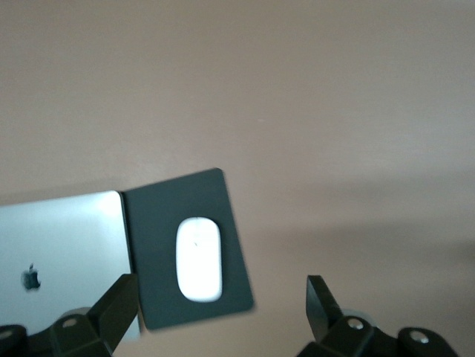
<question>If the image were flipped only top to bottom, which side of the white mouse would the dark apple logo be on, right or left?
(a) left
(b) right</question>
<answer>(a) left</answer>
<question>Knock the white mouse into the dark apple logo: which way does the dark apple logo go on camera, right or left?
(a) left
(b) right</question>
<answer>(a) left</answer>
